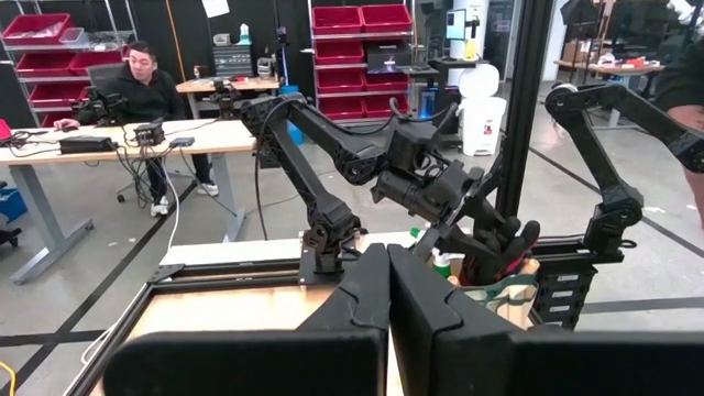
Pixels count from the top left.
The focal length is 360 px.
How much further from the camera does pixel (96, 17) appear to be than pixel (496, 175) (feet)? Number only.
10.9
How far does the camera sit from pixel (76, 89) (feet)? Number only.
13.4
the depth at pixel (410, 22) (feet)? Number only.
13.9
Tell me how far into the scene pixel (296, 199) sits, measured from the camera. In feet, please. Number only.
9.9
In terms of distance from the camera, does pixel (375, 218) exceed pixel (521, 87)?
yes
Quick check: how far is pixel (96, 17) from pixel (76, 89) (feet)? Number only.
2.8
In the actual world, pixel (410, 22) is how far from pixel (296, 199) (feet)? Number only.
8.9
